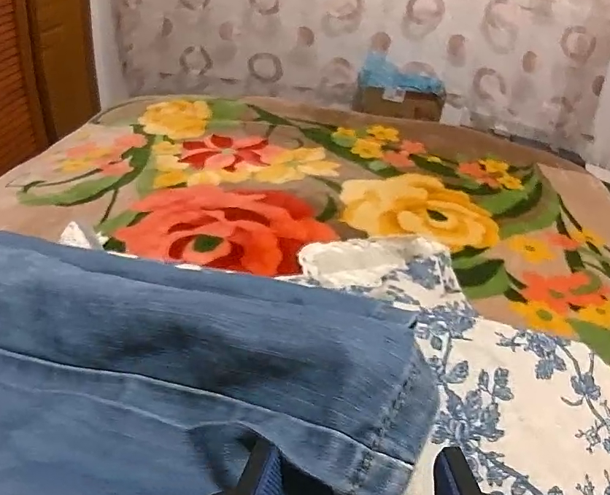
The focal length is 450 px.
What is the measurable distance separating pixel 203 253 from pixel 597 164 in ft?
6.019

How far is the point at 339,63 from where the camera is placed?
1.809 m

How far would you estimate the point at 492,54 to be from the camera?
1.612 m

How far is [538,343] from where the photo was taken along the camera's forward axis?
0.216m

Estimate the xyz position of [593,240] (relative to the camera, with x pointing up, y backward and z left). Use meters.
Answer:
(0.041, -0.818, -0.606)

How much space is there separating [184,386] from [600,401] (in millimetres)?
200

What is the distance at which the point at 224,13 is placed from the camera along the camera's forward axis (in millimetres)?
1775

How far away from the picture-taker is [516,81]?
5.351 feet

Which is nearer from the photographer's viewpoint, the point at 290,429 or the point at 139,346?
the point at 290,429

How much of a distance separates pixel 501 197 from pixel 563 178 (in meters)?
0.294

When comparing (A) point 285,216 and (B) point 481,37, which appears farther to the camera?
(B) point 481,37

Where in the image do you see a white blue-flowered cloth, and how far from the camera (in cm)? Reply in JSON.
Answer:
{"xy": [514, 410], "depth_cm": 18.3}

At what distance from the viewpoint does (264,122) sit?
1170mm

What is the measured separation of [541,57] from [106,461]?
6.347 feet

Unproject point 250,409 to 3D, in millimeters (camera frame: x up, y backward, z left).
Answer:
(-50, -134, 18)

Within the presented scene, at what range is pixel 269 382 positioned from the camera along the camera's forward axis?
0.135 metres

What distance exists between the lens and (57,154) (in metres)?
0.997

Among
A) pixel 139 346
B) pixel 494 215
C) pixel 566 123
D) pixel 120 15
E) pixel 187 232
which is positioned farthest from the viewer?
pixel 120 15

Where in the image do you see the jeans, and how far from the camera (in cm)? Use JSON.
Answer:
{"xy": [76, 368], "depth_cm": 15.5}
